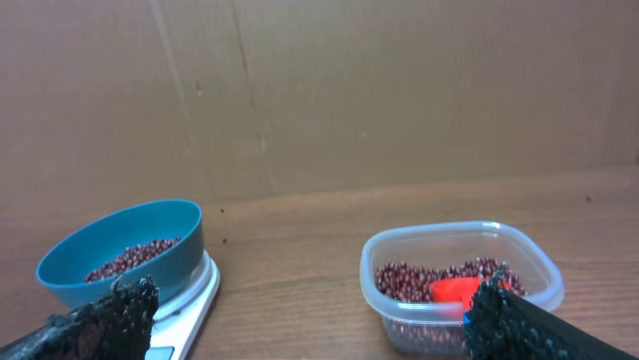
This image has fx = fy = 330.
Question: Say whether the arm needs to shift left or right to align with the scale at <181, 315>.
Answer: left

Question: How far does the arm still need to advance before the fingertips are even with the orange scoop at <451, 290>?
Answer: 15 centimetres

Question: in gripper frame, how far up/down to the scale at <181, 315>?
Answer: down: 21 centimetres

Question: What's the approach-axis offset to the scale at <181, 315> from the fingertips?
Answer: 18 centimetres

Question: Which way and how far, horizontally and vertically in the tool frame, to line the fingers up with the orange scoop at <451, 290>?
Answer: right: 12 centimetres / down: 14 centimetres

